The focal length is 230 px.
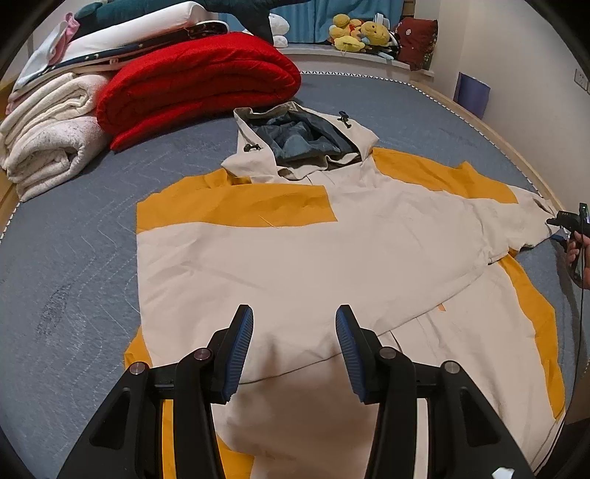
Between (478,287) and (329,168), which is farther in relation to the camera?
(329,168)

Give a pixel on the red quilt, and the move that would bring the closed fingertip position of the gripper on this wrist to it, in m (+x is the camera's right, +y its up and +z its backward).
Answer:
[199, 92], offset (-0.238, 0.431, -0.306)

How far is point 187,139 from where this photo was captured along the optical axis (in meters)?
0.465

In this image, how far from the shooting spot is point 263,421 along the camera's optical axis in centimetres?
15.2

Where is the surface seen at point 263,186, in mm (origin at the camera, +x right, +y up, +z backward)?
(-39, 80, -280)

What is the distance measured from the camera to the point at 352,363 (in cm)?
8.3

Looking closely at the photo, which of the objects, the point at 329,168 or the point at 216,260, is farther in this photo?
the point at 329,168

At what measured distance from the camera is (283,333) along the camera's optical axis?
0.199 m

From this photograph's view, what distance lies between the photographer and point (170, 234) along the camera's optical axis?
23.7cm

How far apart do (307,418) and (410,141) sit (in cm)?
59.3

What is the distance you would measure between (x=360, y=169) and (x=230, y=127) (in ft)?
1.184

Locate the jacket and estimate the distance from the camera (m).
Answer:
(313, 258), 0.246 m

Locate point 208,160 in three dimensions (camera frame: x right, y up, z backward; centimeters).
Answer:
(-16.9, 17.7, -40.4)

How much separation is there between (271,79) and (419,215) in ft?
1.578

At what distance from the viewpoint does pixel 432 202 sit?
12.47 inches

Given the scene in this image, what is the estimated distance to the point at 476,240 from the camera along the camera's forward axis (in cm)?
26.2

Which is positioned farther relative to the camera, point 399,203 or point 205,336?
point 399,203

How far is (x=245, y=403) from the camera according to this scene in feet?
0.527

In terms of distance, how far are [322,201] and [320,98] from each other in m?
0.547

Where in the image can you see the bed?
(74,258)
